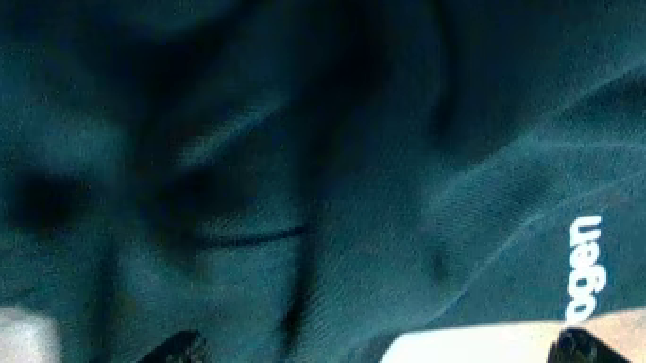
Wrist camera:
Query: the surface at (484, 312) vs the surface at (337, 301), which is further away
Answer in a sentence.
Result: Between the surface at (337, 301) and the surface at (484, 312), the one that lies farther from the camera is the surface at (484, 312).
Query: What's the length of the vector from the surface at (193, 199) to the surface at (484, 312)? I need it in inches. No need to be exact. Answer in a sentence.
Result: distance from the surface at (193, 199) to the surface at (484, 312) is roughly 4 inches
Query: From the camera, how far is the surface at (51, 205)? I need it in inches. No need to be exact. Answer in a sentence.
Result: The surface at (51, 205) appears at a camera distance of 5 inches.
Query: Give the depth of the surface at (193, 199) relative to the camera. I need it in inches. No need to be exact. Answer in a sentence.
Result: From the lens, the surface at (193, 199) is about 5 inches away.
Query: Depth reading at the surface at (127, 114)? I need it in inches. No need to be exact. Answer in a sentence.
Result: The camera depth at the surface at (127, 114) is 5 inches.
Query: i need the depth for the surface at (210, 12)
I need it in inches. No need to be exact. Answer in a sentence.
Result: The photo places the surface at (210, 12) at a depth of 5 inches.
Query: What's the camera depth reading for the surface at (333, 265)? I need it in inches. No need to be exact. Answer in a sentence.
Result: The estimated depth of the surface at (333, 265) from the camera is 5 inches.
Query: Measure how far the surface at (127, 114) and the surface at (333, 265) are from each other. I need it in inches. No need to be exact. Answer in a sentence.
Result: The straight-line distance between the surface at (127, 114) and the surface at (333, 265) is 2 inches.
